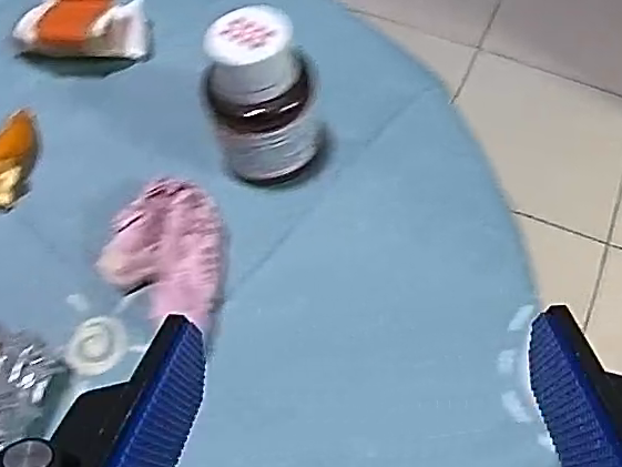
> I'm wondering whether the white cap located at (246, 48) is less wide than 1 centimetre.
no
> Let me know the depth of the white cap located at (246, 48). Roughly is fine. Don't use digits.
twenty-four centimetres
